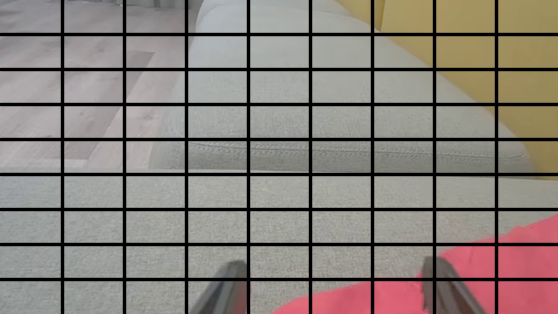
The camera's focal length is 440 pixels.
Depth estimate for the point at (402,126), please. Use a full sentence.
Relative to the camera, the point at (402,126) sits at a depth of 61.6cm.

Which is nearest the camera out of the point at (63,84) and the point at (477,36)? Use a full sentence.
Between the point at (63,84) and the point at (477,36), the one that comes first in depth is the point at (477,36).

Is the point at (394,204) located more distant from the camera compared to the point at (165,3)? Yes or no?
No.

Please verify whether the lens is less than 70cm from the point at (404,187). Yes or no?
Yes.

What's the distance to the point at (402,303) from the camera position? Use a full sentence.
The distance from the camera to the point at (402,303) is 17.9cm.

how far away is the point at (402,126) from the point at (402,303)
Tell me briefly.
The point at (402,303) and the point at (402,126) are 46.5cm apart.

